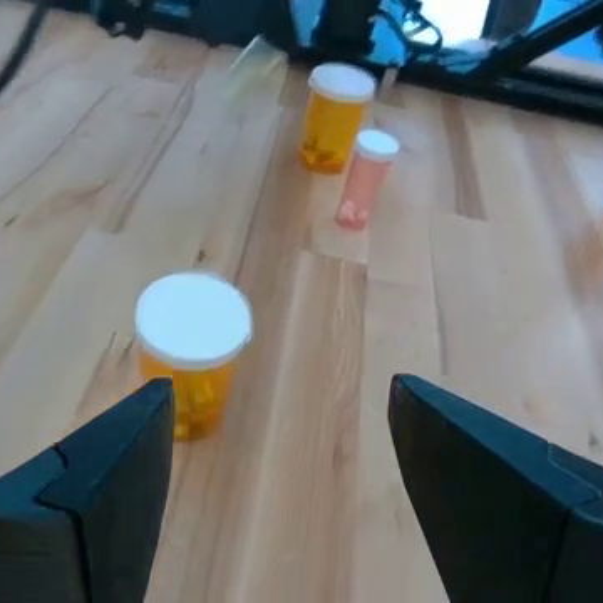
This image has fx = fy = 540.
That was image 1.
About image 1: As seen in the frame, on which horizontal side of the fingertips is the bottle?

left

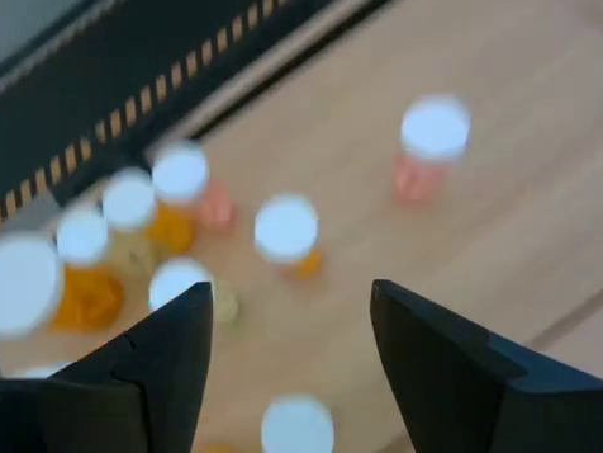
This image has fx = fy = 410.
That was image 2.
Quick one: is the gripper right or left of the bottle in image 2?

left

